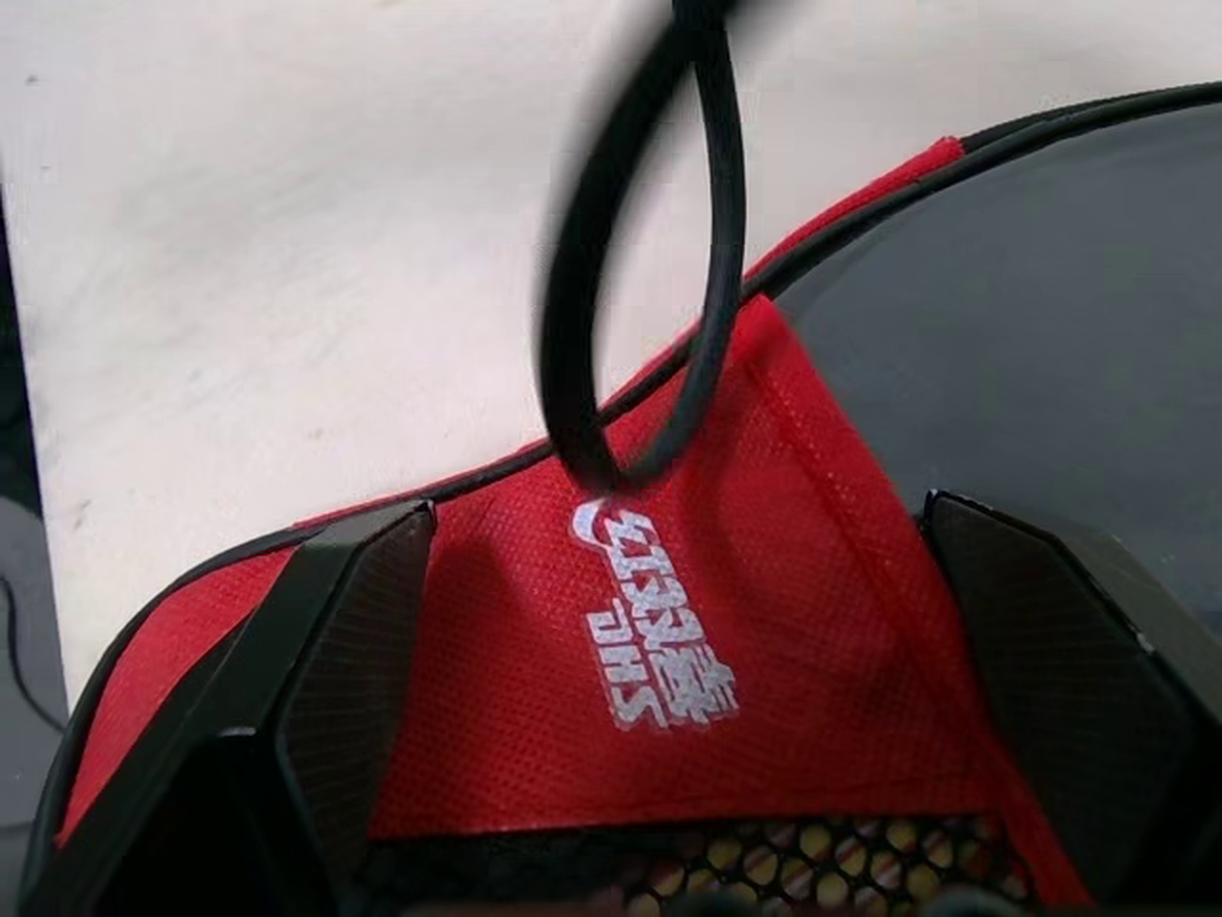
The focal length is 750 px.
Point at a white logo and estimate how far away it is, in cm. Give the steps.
Location: (684, 688)
Edges: (620, 510), (682, 725)
Size in pixels = sqrt((682 - 620)^2 + (725 - 510)^2) = 224 px
True size ≈ 2.9 cm
Distance from the camera = focal length * true size / size in pixels = 750 * 2.9 / 224 = 9.7 cm
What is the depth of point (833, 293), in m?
0.12
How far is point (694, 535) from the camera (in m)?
0.10
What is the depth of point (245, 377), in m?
0.15
